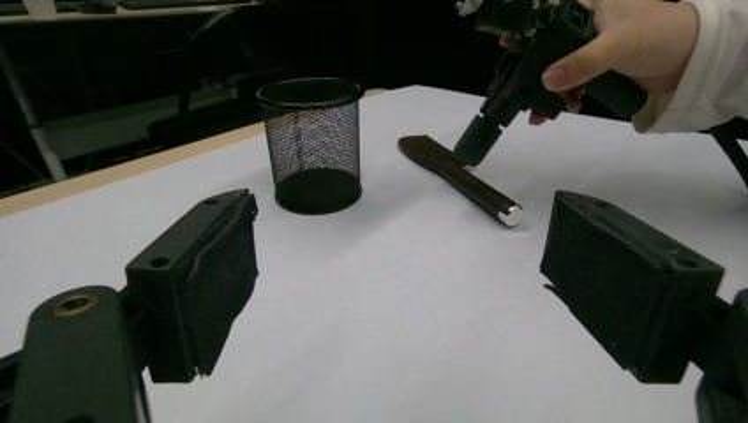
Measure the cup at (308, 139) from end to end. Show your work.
Real size: about 12.5 cm
Edge pixels: (308, 78), (308, 214)
Size in the image = 214 - 78 = 136 px
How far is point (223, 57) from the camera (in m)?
0.971
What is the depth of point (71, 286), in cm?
26.2
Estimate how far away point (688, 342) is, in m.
0.073
